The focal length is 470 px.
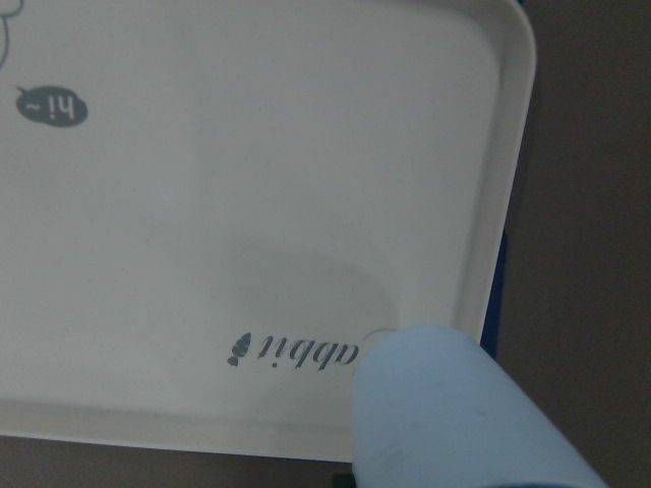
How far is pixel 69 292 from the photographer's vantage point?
21.5 centimetres

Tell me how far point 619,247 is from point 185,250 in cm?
22.1

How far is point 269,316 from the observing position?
0.228 meters

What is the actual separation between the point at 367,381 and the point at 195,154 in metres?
0.124

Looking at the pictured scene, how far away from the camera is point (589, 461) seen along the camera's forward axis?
262 millimetres

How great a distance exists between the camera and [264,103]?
21.4cm

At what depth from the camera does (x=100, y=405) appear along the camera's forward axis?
222 mm

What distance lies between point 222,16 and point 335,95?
0.194 feet

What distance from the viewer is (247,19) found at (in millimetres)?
207

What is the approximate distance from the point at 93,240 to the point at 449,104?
0.576ft

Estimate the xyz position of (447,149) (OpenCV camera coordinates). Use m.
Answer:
(0.058, -0.046, 0.226)

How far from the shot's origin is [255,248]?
223 mm

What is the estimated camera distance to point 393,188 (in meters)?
0.226

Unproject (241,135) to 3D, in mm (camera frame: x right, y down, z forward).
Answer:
(-38, -50, 215)

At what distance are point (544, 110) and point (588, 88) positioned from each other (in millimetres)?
25

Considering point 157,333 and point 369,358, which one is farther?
point 157,333

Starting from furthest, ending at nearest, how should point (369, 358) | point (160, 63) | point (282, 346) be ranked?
point (282, 346)
point (160, 63)
point (369, 358)

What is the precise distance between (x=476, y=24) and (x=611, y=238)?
0.424 feet

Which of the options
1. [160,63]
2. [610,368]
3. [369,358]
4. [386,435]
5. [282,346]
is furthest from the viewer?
[610,368]

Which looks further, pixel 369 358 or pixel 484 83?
pixel 484 83

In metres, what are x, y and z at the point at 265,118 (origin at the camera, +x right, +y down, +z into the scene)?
(-0.027, -0.058, 0.215)

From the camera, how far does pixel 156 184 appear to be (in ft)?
0.701
